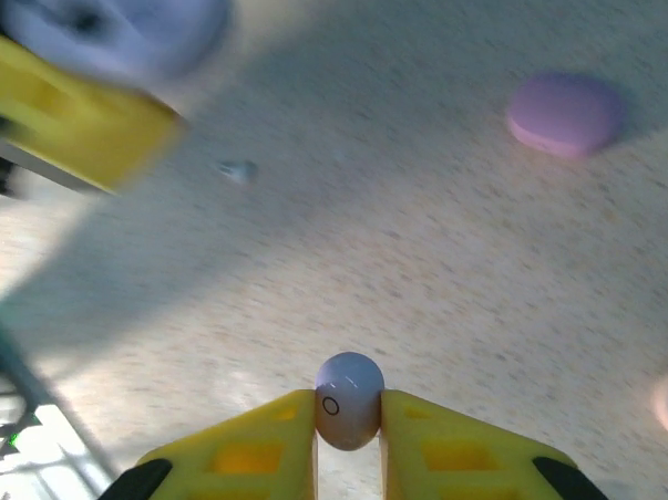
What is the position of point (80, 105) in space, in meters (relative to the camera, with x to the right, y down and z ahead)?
(-0.064, -0.037, 0.110)

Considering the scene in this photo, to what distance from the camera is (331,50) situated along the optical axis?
1.068 ft

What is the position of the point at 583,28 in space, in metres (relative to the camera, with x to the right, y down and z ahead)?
(0.155, -0.138, 0.264)

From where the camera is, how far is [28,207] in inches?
16.02

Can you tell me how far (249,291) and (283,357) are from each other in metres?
0.053

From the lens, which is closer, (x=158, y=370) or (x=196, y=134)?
(x=158, y=370)

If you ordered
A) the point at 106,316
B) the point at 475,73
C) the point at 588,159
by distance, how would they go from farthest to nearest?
1. the point at 106,316
2. the point at 475,73
3. the point at 588,159

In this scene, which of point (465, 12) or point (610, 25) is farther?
point (465, 12)

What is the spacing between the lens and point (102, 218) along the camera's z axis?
37.2cm

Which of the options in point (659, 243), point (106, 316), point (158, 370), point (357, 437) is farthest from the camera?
point (106, 316)

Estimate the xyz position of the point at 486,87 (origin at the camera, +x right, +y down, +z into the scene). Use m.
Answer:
(0.099, -0.105, 0.278)

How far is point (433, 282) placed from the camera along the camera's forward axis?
0.266 m

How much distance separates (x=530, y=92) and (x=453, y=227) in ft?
0.289

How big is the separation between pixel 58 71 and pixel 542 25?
0.917ft

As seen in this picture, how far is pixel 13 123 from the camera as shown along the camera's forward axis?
0.359ft

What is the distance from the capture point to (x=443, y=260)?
0.873ft

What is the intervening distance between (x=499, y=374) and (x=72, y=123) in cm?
23.1

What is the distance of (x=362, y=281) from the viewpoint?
0.281 m

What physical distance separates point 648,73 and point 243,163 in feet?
0.882

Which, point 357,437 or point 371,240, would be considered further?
point 371,240

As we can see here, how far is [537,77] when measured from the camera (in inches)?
9.62

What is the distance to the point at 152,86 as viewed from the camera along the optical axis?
0.105 meters

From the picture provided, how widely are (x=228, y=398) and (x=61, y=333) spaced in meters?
0.170
